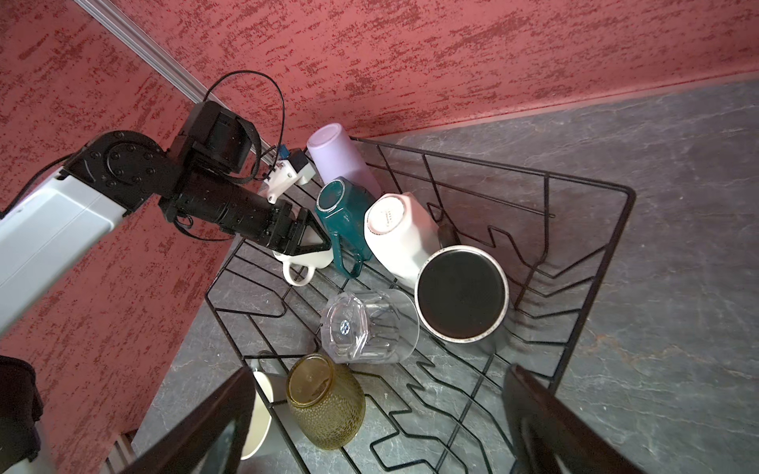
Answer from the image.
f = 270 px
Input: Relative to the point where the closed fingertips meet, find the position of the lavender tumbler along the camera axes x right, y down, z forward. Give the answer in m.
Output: (-0.056, -0.154, 0.298)
